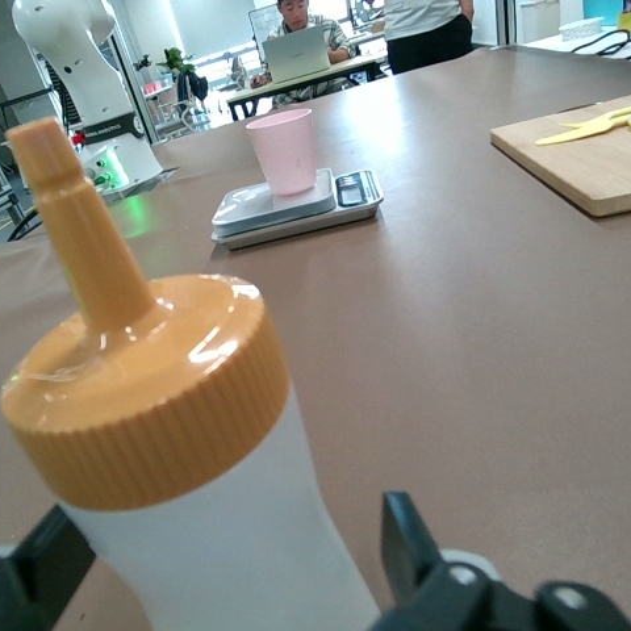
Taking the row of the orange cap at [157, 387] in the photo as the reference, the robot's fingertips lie below it.
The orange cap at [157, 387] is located 10.2 cm from the end effector's fingertips.
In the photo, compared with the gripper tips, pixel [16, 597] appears lower.
